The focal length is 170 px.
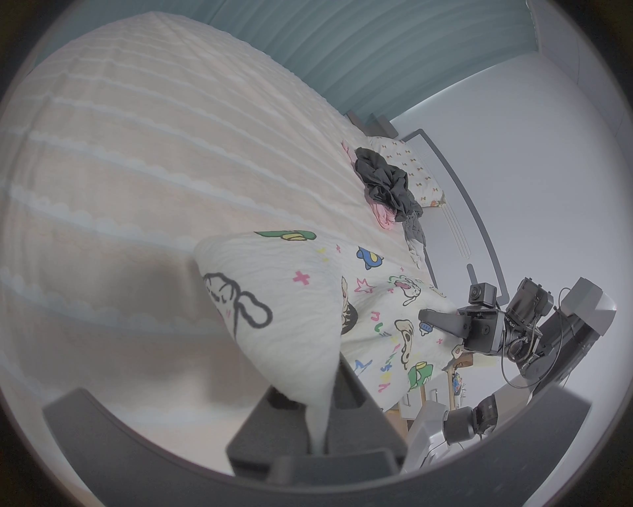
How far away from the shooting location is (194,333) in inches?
4.70

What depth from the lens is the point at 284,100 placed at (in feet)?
1.374

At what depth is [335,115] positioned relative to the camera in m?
0.814

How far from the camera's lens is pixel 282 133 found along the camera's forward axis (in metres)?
0.340

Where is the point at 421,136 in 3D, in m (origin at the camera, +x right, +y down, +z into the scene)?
(0.898, -1.004, 1.140)

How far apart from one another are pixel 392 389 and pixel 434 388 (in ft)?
3.552

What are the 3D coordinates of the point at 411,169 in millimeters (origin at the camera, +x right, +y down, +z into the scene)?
(678, -595, 1046)

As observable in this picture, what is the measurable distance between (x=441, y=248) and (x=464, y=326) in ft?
3.506

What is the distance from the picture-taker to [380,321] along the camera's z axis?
0.530 ft

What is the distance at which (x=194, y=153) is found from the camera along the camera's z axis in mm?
174

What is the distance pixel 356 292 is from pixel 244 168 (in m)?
0.230

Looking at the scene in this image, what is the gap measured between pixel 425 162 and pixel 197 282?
155.2cm

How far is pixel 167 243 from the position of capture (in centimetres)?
12.8

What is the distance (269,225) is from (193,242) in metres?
0.102

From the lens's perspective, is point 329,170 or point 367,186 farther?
point 367,186

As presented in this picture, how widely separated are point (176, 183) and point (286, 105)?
46.1 cm

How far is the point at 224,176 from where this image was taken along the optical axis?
200mm

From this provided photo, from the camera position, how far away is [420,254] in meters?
0.800

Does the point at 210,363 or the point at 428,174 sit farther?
the point at 428,174

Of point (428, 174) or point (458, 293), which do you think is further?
point (428, 174)

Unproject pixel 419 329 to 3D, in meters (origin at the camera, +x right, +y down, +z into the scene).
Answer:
(0.118, 0.086, 0.167)

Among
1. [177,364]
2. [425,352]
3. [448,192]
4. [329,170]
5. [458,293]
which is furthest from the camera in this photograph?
[448,192]

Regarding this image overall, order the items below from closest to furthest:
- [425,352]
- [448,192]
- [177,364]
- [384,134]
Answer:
[177,364], [425,352], [448,192], [384,134]
